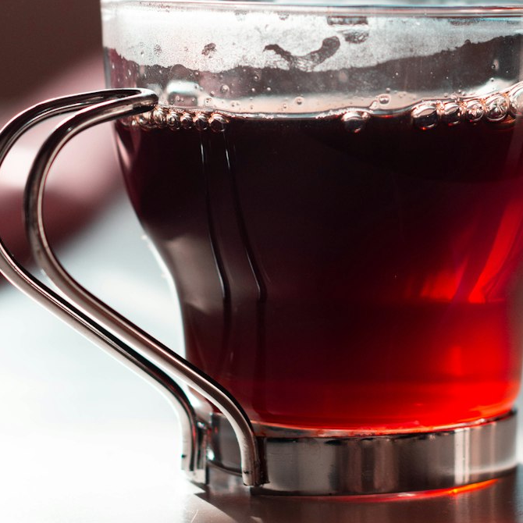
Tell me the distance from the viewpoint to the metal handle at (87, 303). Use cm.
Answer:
Roughly 31.1 centimeters.
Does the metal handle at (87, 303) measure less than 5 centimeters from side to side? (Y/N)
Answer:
Y
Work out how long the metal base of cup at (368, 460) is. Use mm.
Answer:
around 50 millimeters
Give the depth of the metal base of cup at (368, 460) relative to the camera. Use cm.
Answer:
Looks like 31.9 centimeters.
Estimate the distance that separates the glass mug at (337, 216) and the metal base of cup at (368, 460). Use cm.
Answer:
Just about 4.0 centimeters.
